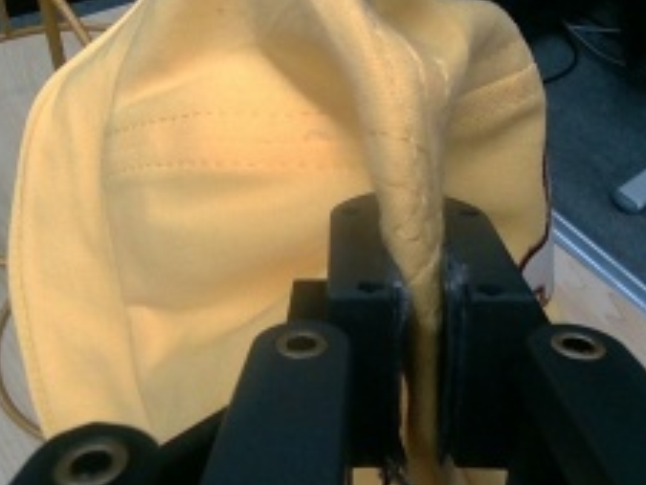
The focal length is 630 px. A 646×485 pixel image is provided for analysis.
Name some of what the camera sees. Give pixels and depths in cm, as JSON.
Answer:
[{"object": "yellow fabric hat", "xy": [222, 208], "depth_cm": 14.0}]

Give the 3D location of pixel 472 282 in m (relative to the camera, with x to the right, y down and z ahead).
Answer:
(0.020, 0.005, 0.081)

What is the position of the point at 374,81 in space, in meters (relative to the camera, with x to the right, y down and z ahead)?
(0.007, -0.023, 0.089)

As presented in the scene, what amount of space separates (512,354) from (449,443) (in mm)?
17

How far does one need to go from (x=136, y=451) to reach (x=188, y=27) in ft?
0.36

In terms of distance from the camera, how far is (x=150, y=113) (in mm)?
151

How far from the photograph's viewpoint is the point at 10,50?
23.76 inches

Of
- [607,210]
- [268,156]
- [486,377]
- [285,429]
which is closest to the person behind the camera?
[285,429]

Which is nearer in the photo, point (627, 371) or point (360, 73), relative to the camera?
point (627, 371)

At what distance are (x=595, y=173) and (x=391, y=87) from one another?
1.58 metres

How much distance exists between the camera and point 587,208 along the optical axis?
1.43m

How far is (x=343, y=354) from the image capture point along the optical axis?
0.07 m

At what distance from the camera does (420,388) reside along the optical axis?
0.09 meters

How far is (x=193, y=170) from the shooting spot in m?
0.14

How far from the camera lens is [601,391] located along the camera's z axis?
0.210 feet

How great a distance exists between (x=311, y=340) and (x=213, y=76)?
0.09m

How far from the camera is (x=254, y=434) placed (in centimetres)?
5.9

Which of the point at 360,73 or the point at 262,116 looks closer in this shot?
the point at 360,73
